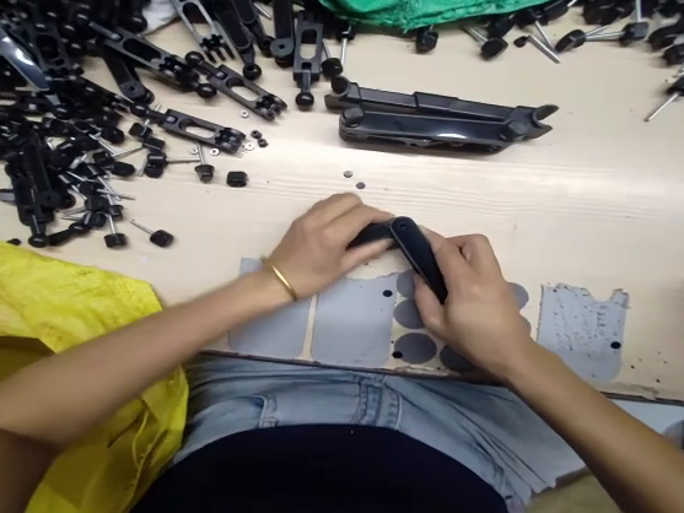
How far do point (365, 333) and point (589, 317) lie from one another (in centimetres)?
18.1

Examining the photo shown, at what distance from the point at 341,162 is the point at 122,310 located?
0.801 ft

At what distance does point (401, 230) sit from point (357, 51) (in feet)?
0.652

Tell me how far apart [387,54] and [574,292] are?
29.6cm

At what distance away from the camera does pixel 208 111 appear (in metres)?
0.307

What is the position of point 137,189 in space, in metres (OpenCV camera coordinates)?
(-0.179, -0.078, 0.317)

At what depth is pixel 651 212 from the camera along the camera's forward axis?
328 millimetres

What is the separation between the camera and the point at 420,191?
1.053 feet

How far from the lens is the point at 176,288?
0.327 m

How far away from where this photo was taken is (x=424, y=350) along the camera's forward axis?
1.106 feet

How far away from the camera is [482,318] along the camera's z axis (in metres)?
0.266

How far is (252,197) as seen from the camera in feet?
1.046

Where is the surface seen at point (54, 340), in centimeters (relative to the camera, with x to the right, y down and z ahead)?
(-23.2, 8.9, 29.6)

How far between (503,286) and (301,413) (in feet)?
0.660

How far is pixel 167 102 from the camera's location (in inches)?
12.00

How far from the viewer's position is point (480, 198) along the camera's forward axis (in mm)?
323

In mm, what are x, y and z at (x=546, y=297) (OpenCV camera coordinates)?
(164, 42, 332)

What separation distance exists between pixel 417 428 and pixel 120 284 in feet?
0.939
